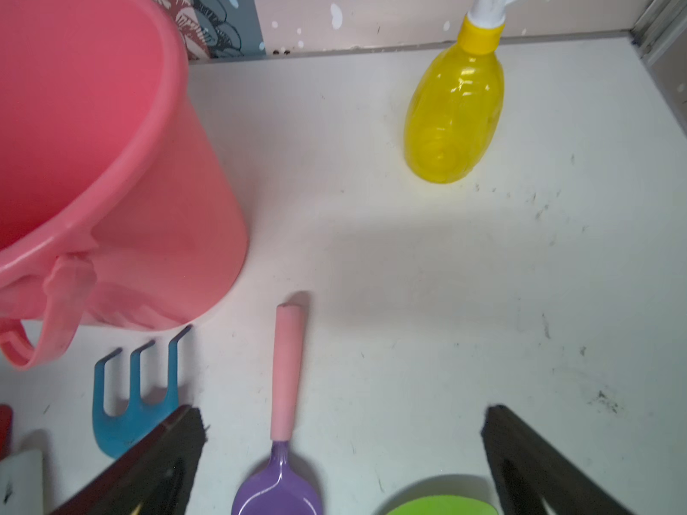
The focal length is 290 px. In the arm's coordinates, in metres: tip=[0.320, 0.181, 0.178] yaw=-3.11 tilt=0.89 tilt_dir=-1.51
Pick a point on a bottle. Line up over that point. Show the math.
Bottle: pixel (455, 108)
Spot straight below the gripper: (352, 406)
Error right in the picture ≈ 0.091 m
Error up in the picture ≈ 0.219 m
Picture right, in the arm's axes = (cos(yaw), sin(yaw)) = (cos(-3.11), sin(-3.11)) = (-1.000, -0.032)
Picture up, in the arm's axes = (-sin(yaw), cos(yaw)) = (0.032, -1.000)
Move = error right · picture right + error up · picture up = 0.091 · (-1.000, -0.032) + 0.219 · (0.032, -1.000) = (-0.084, -0.222) m
Goal = tip + move = (0.320, 0.181) + (-0.084, -0.222) = (0.236, -0.041) m
Length of the move = √((-0.084)² + (-0.222)²) = 0.237 m
Lined up before the move (within 0.02 m)? 0.237 ≥ 0.02, so no
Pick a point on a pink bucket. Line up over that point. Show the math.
Pink bucket: pixel (89, 226)
Spot straight below the gripper: (352, 406)
Error right in the picture ≈ -0.107 m
Error up in the picture ≈ 0.066 m
Picture right, in the arm's axes = (cos(yaw), sin(yaw)) = (cos(-3.11), sin(-3.11)) = (-1.000, -0.032)
Picture up, in the arm's axes = (-sin(yaw), cos(yaw)) = (0.032, -1.000)
Move = error right · picture right + error up · picture up = -0.107 · (-1.000, -0.032) + 0.066 · (0.032, -1.000) = (0.109, -0.063) m
Goal = tip + move = (0.320, 0.181) + (0.109, -0.063) = (0.429, 0.118) m
Length of the move = √(0.109² + (-0.063)²) = 0.126 m
Lined up before the move (within 0.02 m)? 0.126 ≥ 0.02, so no
